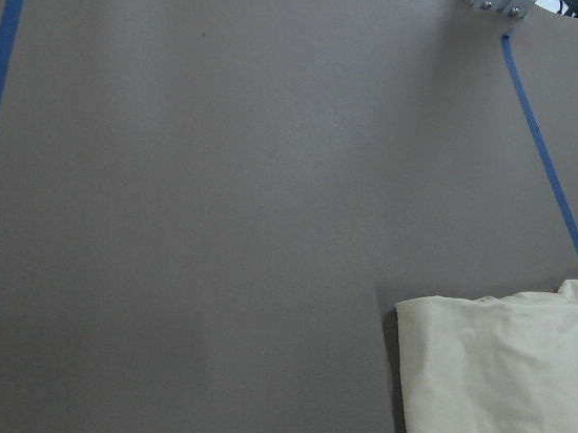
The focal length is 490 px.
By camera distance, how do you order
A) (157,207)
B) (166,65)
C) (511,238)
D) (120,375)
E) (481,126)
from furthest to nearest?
1. (481,126)
2. (511,238)
3. (166,65)
4. (157,207)
5. (120,375)

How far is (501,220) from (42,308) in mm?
298

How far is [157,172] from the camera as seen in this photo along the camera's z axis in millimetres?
287

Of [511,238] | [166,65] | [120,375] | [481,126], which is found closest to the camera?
[120,375]

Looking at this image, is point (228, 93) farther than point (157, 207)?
Yes

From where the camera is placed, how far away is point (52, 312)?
0.238m

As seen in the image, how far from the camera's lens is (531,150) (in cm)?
39.4

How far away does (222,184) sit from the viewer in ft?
0.973

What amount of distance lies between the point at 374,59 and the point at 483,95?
0.331 feet

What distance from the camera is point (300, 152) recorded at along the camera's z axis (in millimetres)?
324

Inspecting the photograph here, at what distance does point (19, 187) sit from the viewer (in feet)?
0.850

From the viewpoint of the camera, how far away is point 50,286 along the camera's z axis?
24.3 centimetres

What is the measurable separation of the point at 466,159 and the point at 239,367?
9.11 inches

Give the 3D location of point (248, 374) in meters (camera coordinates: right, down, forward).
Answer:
(-0.021, 0.081, 0.252)

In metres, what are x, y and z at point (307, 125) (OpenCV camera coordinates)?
(0.013, -0.063, 0.336)

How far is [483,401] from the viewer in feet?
0.930

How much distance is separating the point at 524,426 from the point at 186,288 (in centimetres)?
21.0

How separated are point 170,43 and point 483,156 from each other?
9.69 inches

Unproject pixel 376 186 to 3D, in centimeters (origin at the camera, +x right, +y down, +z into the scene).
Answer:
(6.0, -2.0, 33.1)

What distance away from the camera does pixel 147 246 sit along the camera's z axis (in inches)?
10.48

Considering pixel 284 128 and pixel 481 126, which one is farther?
pixel 481 126

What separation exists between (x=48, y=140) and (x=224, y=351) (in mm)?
153

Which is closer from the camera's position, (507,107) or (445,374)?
(445,374)
